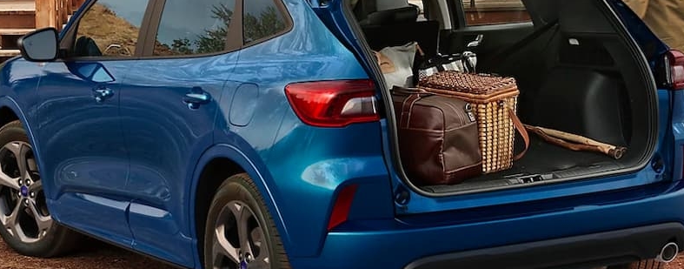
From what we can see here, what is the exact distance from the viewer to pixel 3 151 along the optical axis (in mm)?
7123

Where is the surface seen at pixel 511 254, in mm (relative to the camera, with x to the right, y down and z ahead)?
(559, 395, 4733)

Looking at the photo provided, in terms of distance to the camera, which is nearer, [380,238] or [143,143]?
[380,238]

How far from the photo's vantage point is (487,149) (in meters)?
5.09

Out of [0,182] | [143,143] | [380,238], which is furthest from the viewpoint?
[0,182]

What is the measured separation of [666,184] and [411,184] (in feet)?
3.48

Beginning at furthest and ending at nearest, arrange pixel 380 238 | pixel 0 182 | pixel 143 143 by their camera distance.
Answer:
pixel 0 182 → pixel 143 143 → pixel 380 238

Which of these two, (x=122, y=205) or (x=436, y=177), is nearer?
(x=436, y=177)

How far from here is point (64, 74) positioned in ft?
20.9

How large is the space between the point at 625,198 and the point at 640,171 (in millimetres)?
129

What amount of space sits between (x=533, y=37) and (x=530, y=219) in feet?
3.86

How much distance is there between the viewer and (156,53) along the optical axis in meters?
5.73

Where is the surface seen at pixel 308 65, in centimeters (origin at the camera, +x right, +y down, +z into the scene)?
(-11, -23, 470)

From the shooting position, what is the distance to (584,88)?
546cm

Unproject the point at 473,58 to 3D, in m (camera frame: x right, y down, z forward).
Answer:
(0.52, -0.30, 5.69)

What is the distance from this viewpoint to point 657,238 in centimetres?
505

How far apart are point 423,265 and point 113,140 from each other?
1.87 meters

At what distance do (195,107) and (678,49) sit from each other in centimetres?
237

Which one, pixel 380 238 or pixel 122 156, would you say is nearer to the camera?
pixel 380 238

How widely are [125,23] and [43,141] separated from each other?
2.81ft

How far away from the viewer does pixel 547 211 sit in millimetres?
4828

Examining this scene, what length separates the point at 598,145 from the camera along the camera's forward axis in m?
5.30

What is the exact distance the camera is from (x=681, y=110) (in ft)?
17.3
